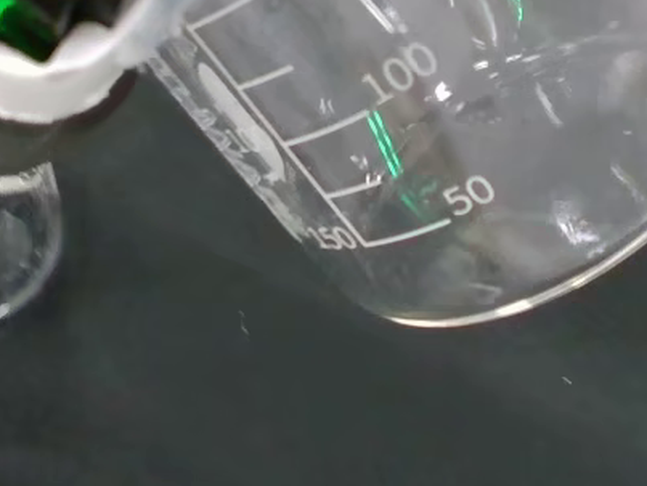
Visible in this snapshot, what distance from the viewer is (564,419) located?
0.290 meters

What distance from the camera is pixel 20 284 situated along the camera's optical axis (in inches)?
11.05

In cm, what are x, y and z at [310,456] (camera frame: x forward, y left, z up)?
(27.5, 0.4, -6.0)

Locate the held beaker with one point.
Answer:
(456,100)

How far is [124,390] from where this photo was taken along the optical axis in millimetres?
274

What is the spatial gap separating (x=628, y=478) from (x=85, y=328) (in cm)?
16.0

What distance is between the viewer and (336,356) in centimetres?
28.7

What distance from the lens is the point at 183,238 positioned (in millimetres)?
294

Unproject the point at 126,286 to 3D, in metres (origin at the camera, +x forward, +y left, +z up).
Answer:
(0.286, 0.058, -0.013)

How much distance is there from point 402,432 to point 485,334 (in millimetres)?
40

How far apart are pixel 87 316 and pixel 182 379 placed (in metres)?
0.033

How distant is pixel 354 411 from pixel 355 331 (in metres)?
0.024

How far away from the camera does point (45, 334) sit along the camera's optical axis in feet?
0.908

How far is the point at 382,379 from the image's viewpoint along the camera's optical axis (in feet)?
0.940

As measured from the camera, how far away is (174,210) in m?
0.297
